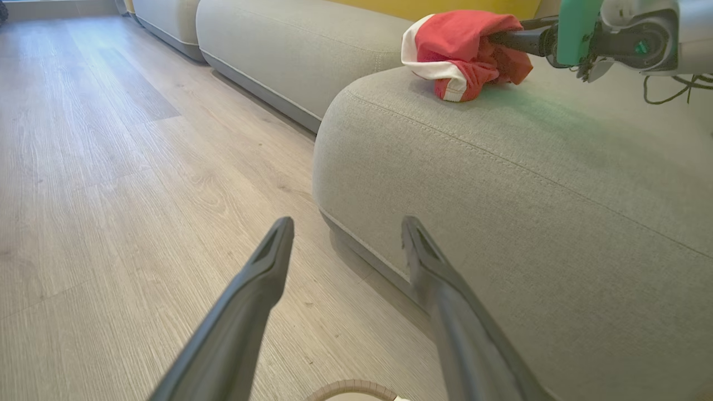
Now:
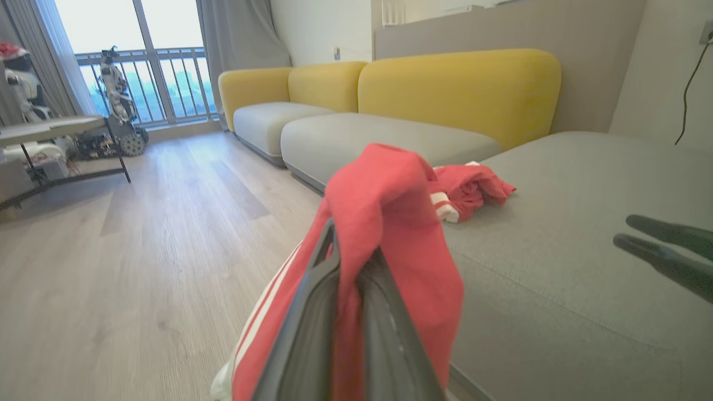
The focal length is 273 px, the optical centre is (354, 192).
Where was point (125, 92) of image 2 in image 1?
out of view
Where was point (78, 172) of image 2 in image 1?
out of view
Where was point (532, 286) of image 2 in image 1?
[580, 188]
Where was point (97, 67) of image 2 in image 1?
out of view
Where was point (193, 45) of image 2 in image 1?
out of view
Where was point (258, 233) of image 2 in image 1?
[161, 137]
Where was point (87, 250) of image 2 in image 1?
out of view
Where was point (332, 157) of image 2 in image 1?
[266, 40]
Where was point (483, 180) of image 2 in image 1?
[514, 32]
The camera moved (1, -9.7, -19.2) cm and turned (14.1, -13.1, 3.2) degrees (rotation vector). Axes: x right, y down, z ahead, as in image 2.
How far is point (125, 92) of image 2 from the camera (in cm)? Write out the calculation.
Same point in image 1: out of view, so can't triangulate
Depth by eye ≈ 248.9 cm
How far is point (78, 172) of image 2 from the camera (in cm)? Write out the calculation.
Same point in image 1: out of view, so can't triangulate
Depth by eye ≈ 219.3 cm
